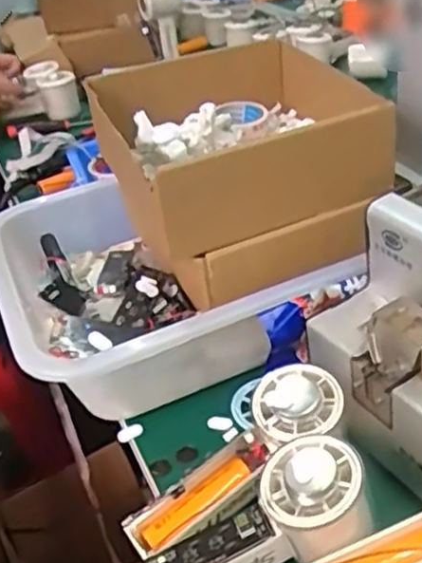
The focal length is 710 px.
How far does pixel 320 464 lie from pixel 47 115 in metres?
0.789

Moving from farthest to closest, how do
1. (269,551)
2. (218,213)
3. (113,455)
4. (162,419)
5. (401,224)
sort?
(113,455), (162,419), (218,213), (401,224), (269,551)

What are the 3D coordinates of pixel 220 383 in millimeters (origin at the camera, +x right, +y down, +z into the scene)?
(7, 76, 538)

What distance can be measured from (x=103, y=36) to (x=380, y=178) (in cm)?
82.7

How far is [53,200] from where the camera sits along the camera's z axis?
2.139ft

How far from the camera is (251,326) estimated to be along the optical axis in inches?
19.55

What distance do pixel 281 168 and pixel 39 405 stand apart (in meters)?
0.821

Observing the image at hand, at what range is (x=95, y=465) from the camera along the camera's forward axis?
1.159m

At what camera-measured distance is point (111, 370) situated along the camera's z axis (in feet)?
1.513

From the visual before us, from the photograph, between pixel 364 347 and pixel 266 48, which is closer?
pixel 364 347

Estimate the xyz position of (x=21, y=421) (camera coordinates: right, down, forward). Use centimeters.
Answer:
(-32.5, 23.9, 126.3)

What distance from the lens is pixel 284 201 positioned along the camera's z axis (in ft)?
1.617

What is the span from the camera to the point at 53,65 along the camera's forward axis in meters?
1.081

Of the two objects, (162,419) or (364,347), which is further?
(162,419)

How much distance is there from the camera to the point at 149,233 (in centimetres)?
67.6

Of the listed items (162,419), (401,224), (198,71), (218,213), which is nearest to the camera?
(401,224)

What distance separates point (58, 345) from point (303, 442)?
0.189 meters

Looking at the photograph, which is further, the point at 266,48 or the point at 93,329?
the point at 266,48

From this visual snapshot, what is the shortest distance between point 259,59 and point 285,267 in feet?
0.711

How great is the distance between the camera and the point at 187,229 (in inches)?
18.91

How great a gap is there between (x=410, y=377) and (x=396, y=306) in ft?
0.146

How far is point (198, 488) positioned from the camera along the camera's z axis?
1.406ft

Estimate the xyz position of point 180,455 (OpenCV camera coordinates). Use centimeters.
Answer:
(-2.0, 11.9, 49.7)
